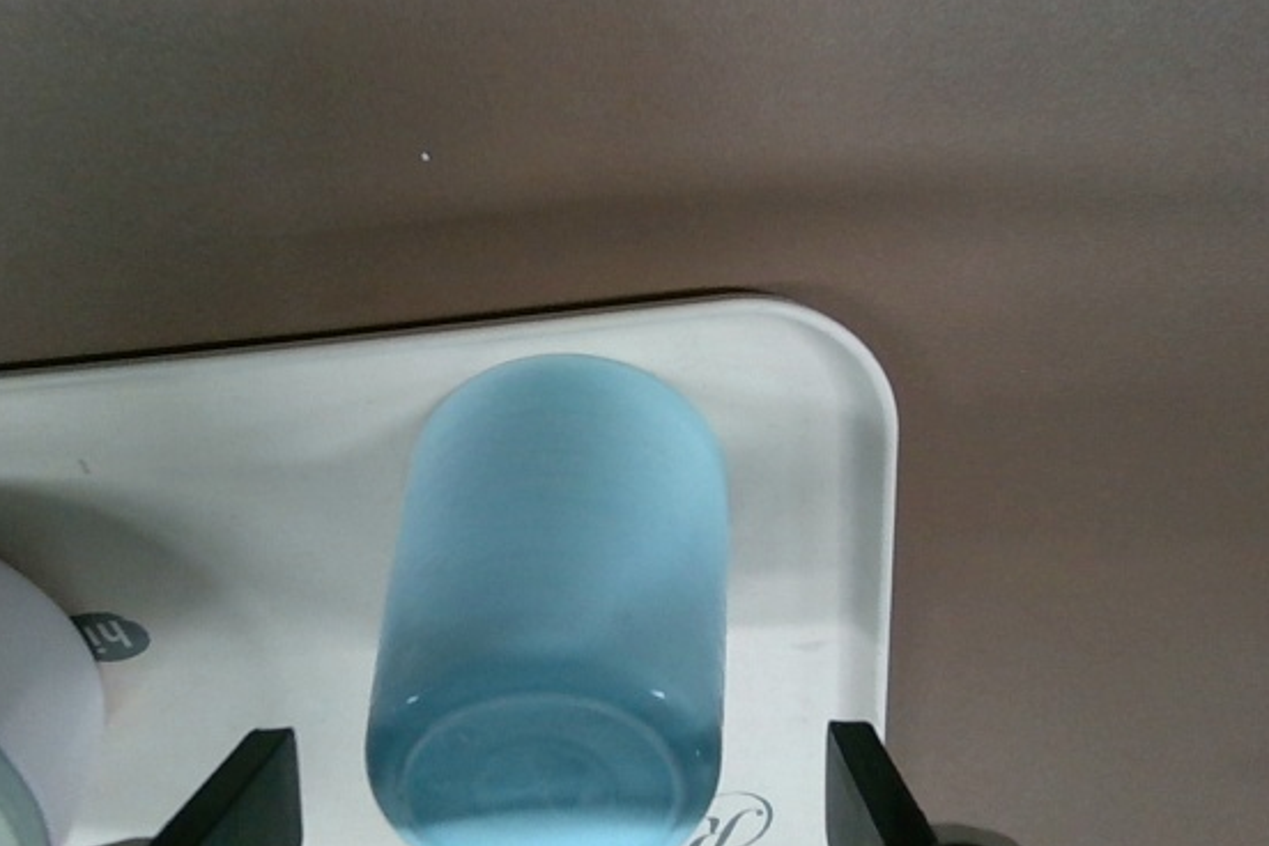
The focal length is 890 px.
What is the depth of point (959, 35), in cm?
17.1
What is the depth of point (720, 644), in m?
0.16
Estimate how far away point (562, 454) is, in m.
0.17
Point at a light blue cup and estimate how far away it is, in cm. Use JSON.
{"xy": [548, 700], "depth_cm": 12.8}
